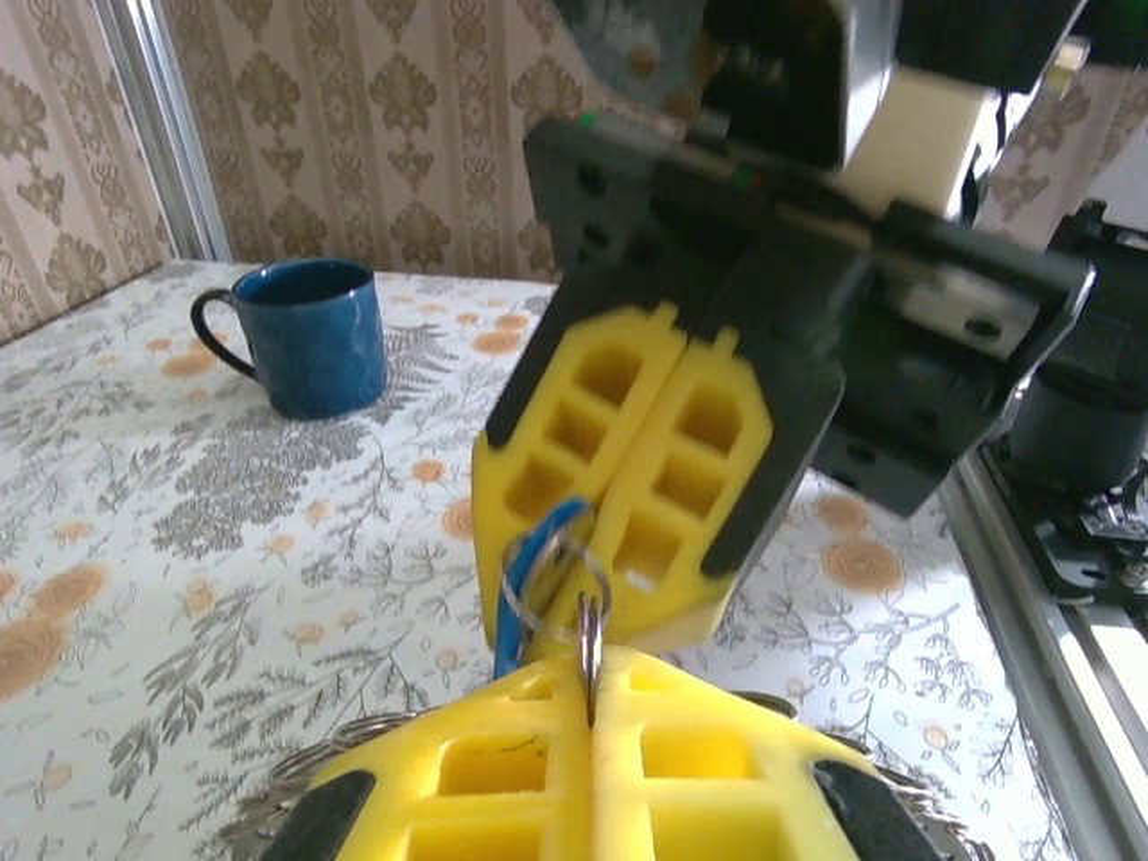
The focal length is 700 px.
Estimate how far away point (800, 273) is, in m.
0.117
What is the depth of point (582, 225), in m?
0.144
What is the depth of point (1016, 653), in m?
0.307
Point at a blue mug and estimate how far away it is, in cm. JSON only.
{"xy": [309, 313], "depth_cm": 41.9}
